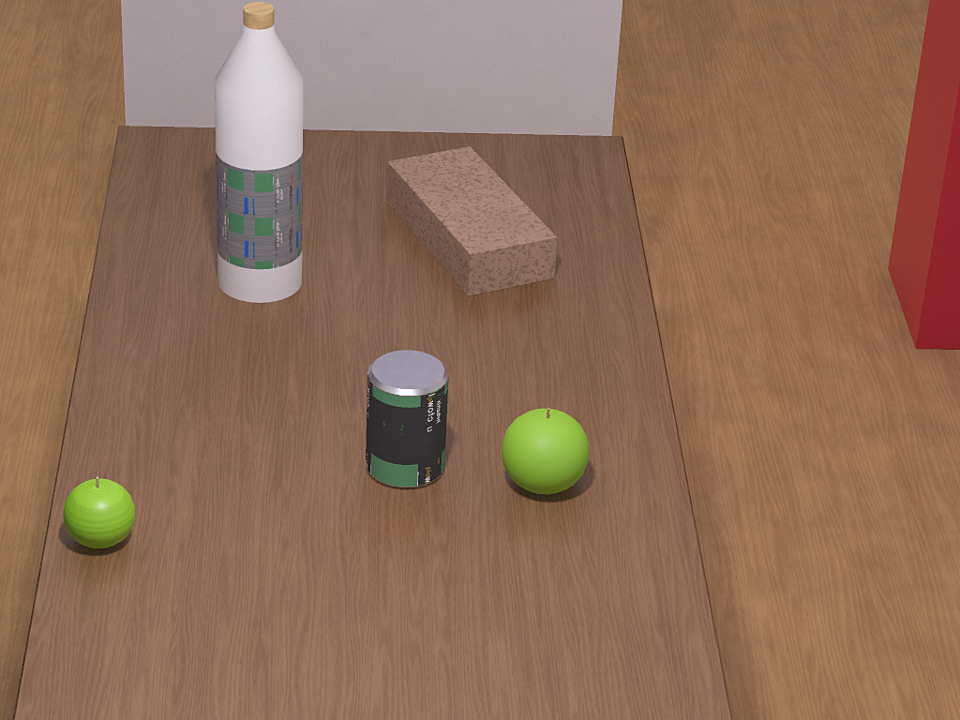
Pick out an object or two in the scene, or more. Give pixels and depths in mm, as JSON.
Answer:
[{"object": "box", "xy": [471, 220], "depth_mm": 2616}, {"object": "bottle", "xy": [259, 164], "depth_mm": 2470}]

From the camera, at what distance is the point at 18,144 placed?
4.215 m

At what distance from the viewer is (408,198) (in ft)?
8.807

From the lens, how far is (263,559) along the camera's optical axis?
86.43 inches

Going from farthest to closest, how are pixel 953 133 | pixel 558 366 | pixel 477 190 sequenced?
pixel 953 133
pixel 477 190
pixel 558 366

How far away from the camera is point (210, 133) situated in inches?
112.78

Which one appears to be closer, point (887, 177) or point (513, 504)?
point (513, 504)

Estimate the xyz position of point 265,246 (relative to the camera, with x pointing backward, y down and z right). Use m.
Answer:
(-2.522, -0.116, -0.218)

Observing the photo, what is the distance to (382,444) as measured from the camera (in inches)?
89.38

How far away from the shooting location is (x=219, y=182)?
250.7 cm

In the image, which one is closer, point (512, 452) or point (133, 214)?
point (512, 452)

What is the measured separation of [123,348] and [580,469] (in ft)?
1.656

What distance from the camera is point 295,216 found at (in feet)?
8.293

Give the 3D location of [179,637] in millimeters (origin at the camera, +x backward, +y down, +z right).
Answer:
(-2099, 235, -254)

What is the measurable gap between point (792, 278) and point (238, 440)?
1774mm

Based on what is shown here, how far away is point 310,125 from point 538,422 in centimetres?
94.1

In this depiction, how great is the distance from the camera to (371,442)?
228.2 centimetres

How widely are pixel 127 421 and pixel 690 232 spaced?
6.073 ft
